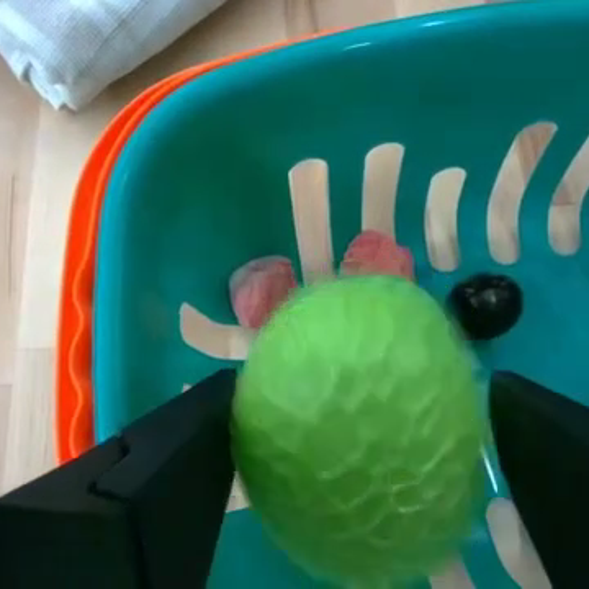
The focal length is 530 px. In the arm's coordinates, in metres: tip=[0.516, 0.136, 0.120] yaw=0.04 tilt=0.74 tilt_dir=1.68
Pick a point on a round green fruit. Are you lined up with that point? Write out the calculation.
Round green fruit: pixel (359, 424)
Where the gripper would land if lowered vertically: (367, 392)
Offset right in the image ~ -0.002 m
Offset up in the image ~ -0.011 m
Image right, in the arm's axes = (cos(yaw), sin(yaw)) = (cos(0.04), sin(0.04)) = (0.999, 0.040)
Image up, in the arm's axes = (-sin(yaw), cos(yaw)) = (-0.040, 0.999)
Move = offset right * image right + offset up * image up = -0.002 * (0.999, 0.040) + (-0.011) * (-0.040, 0.999) = (-0.002, -0.011) m
Target = tip + move = (0.516, 0.136) + (-0.002, -0.011) = (0.514, 0.125) m
Length of the move = sqrt((-0.002)**2 + (-0.011)**2) = 0.011 m
Lined up (within 0.02 m)? 0.011 < 0.02, so yes
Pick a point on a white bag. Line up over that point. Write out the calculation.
White bag: pixel (61, 41)
Where the gripper would land if lowered vertically: (367, 392)
Offset right in the image ~ -0.121 m
Offset up in the image ~ 0.160 m
Image right, in the arm's axes = (cos(yaw), sin(yaw)) = (cos(0.04), sin(0.04)) = (0.999, 0.040)
Image up, in the arm's axes = (-sin(yaw), cos(yaw)) = (-0.040, 0.999)
Move = offset right * image right + offset up * image up = -0.121 * (0.999, 0.040) + 0.160 * (-0.040, 0.999) = (-0.127, 0.155) m
Target = tip + move = (0.516, 0.136) + (-0.127, 0.155) = (0.389, 0.291) m
Length of the move = sqrt((-0.127)**2 + 0.155**2) = 0.200 m
Lined up already (within 0.02 m)? 0.200 >= 0.02, so no
